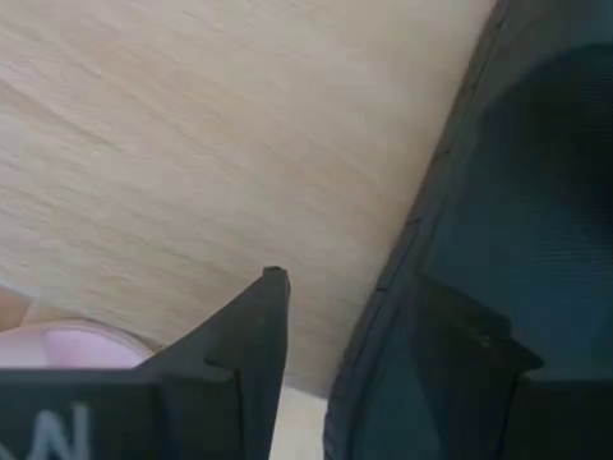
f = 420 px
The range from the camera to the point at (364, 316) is 0.141 m.
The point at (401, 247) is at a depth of 0.143 m.
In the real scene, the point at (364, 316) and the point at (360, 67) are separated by 0.087 m, point to point.
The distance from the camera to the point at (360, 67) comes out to 0.147 m.
